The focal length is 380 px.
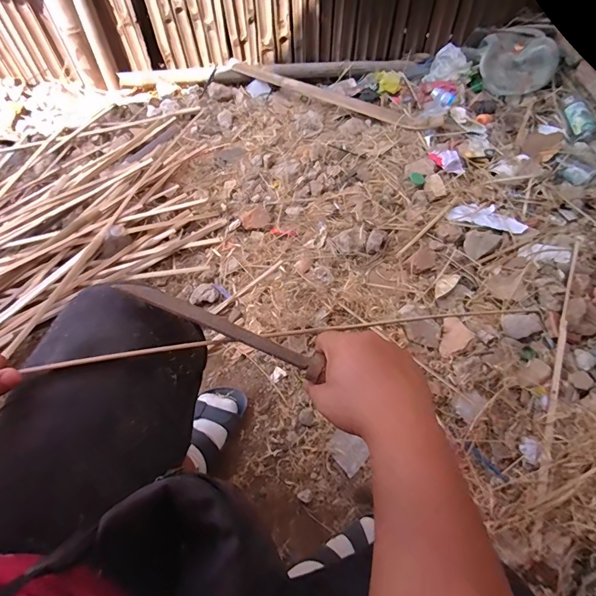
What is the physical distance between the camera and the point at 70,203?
102.3 cm

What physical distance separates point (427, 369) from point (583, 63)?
112.3cm

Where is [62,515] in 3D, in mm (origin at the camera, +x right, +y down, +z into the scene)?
(-208, 192, 337)

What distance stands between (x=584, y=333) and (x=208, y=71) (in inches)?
51.87

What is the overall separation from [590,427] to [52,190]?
1.364 metres

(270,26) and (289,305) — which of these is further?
(270,26)

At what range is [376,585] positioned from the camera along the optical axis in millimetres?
257

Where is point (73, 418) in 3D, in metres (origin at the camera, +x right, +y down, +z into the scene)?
(-0.212, 0.114, 0.362)

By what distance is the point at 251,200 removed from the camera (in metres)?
1.074

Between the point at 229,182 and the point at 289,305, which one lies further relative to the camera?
the point at 229,182

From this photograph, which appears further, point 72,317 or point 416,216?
point 416,216

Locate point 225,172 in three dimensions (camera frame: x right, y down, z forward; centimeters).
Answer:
(-21.8, -37.5, 114.6)

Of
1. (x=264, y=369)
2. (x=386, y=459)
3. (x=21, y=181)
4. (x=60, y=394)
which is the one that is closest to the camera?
(x=386, y=459)

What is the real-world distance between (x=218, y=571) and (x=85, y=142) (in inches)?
49.91

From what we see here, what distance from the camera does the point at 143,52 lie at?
4.047 feet

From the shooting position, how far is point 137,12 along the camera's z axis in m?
1.147

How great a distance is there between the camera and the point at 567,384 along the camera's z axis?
74.3cm

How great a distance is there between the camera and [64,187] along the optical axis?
1.053 metres

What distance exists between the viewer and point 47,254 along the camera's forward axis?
36.69 inches

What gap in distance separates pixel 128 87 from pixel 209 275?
2.485 ft

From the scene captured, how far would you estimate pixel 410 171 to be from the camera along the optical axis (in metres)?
1.079

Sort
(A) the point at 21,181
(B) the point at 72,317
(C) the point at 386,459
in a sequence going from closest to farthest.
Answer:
(C) the point at 386,459, (B) the point at 72,317, (A) the point at 21,181

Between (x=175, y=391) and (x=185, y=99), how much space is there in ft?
3.744
